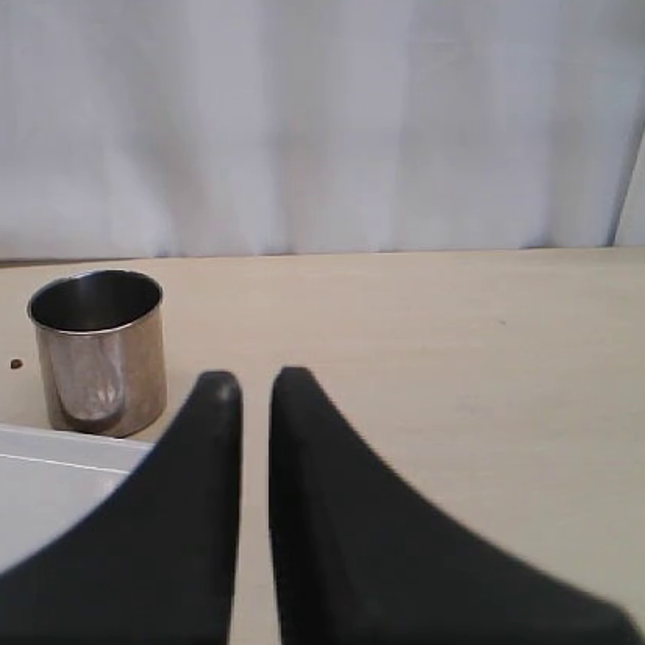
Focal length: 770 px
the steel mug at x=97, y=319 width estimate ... 2.9 in
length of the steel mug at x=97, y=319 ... 4.3 in
